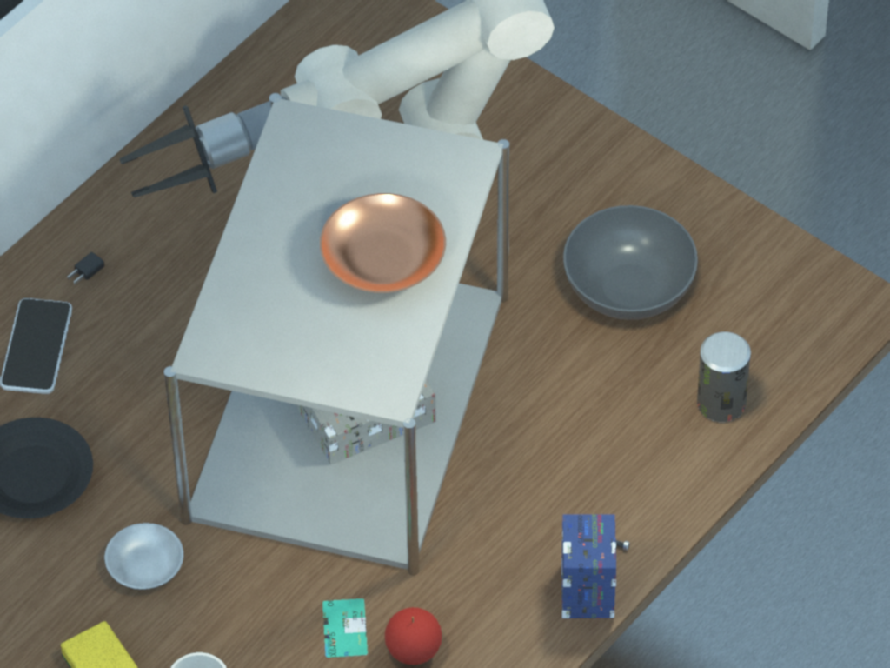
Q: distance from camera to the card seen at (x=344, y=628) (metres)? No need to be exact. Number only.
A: 5.2
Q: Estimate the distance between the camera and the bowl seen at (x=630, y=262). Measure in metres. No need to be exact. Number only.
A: 5.5
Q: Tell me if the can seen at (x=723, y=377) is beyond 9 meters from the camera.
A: no
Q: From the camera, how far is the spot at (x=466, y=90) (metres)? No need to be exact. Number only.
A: 5.4
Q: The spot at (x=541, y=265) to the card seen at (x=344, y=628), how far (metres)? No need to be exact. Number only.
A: 0.6
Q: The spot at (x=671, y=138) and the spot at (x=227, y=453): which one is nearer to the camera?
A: spot at (x=227, y=453)
